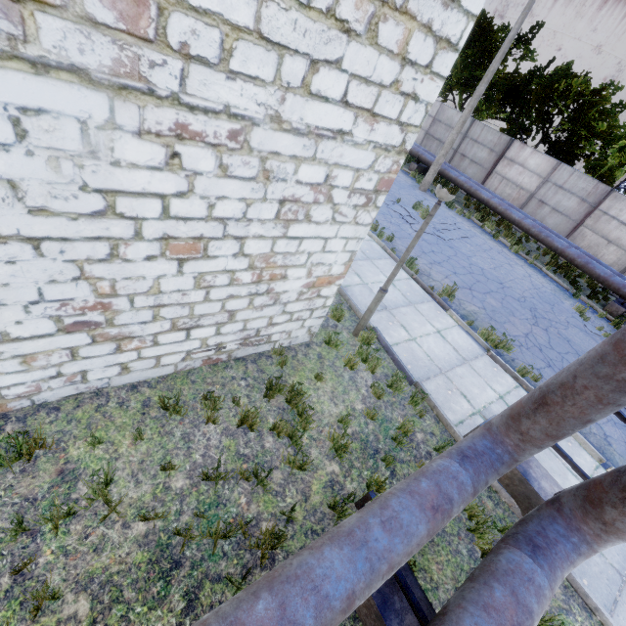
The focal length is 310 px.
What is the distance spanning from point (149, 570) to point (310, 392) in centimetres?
299

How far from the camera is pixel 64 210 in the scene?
2.53 meters

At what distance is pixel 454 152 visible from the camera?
20578 mm

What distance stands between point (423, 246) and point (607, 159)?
15.1 metres

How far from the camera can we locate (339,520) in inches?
161

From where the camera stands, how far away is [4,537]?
299 cm

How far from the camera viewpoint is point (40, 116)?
208cm

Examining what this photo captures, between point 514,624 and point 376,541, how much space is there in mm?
1381

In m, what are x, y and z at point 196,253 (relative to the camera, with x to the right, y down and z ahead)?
(-1.29, -0.65, 3.45)

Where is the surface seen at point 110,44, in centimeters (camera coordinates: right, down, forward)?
(-130, -172, 200)

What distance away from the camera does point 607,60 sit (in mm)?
62719

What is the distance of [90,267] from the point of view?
117 inches

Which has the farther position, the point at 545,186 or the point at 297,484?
the point at 545,186

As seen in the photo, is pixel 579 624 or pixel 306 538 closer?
pixel 306 538

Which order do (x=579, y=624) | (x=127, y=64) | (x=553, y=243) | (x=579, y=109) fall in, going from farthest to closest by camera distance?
(x=579, y=109) > (x=553, y=243) > (x=579, y=624) > (x=127, y=64)

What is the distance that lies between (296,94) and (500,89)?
24.4 m

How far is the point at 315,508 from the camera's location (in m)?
4.09

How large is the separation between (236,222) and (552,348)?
10.3 metres

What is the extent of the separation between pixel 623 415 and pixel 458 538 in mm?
2726

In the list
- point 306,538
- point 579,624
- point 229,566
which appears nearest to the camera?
point 229,566

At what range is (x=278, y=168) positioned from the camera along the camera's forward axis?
3207mm

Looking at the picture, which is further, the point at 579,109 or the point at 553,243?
the point at 579,109

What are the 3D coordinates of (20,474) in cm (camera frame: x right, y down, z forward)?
(-314, 173, 335)
